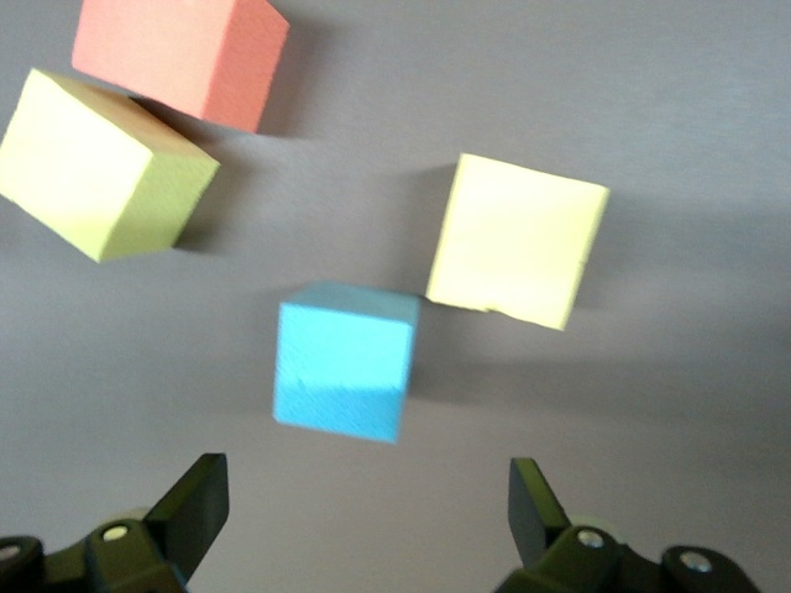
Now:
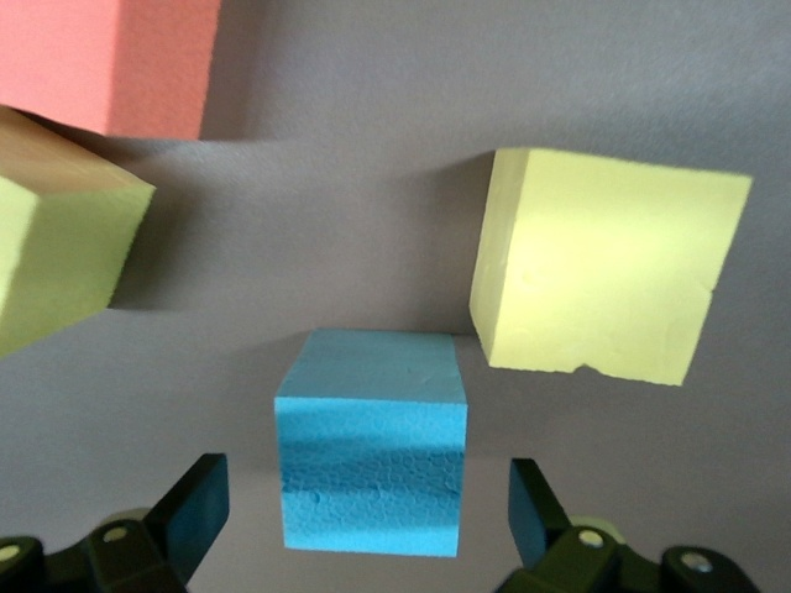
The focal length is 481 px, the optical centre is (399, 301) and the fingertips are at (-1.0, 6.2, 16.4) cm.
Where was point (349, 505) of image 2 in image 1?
[323, 394]
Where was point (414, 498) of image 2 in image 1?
[369, 392]
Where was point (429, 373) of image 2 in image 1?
[392, 309]
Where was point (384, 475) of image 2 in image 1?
[349, 372]
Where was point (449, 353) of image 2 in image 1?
[412, 304]
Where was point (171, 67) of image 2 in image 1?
[245, 81]
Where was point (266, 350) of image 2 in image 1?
[280, 292]
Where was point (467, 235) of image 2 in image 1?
[436, 222]
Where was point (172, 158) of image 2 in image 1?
[235, 144]
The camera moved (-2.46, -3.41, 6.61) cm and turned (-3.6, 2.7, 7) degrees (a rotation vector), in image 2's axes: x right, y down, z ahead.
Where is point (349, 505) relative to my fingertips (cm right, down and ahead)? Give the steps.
Match in image 1: (323, 394)
Lens distortion: small
Corrected for the turn = (323, 394) rotated by (3.6, -2.7, -7) degrees = (311, 374)
Disparity in y = 374 − 505 = -131 px
Pixels from centre = 374 − 301 = 73 px
Depth = (focal length × move down − pixels from centre × move ahead) ÷ disparity = (481 × (-3.41) − 73 × 6.61) ÷ (-131) = (-1640.21 − 482.53) ÷ (-131) = -2122.74 ÷ (-131) = 16.2 cm
Right of the camera = (x − centre x) × depth ÷ focal length = (349 − 399) × 16.2 ÷ 481 = -1.7 cm
Down from the camera = (y − centre y) × depth ÷ focal length = (505 − 301) × 16.2 ÷ 481 = 6.9 cm
From the fingertips = (right, down, depth) − fingertips = (-1.7, 6.9, 16.2) − (-1.0, 6.2, 16.4) = (-0.7, 0.7, -0.2) cm
Between the fingers? yes
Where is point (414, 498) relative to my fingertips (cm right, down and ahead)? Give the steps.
Match in image 1: (369, 392)
Lens distortion: small
Corrected for the turn = (369, 392) rotated by (3.6, -2.7, -7) degrees = (356, 366)
Disparity in y = 366 − 498 = -132 px
Pixels from centre = 366 − 301 = 65 px
Depth = (focal length × move down − pixels from centre × move ahead) ÷ disparity = (481 × (-3.41) − 65 × 6.61) ÷ (-132) = (-1640.21 − 429.65) ÷ (-132) = -2069.86 ÷ (-132) = 15.7 cm
Right of the camera = (x − centre x) × depth ÷ focal length = (414 − 399) × 15.7 ÷ 481 = 0.5 cm
Down from the camera = (y − centre y) × depth ÷ focal length = (498 − 301) × 15.7 ÷ 481 = 6.4 cm
From the fingertips = (right, down, depth) − fingertips = (0.5, 6.4, 15.7) − (-1.0, 6.2, 16.4) = (1.5, 0.2, -0.7) cm
Between the fingers? yes
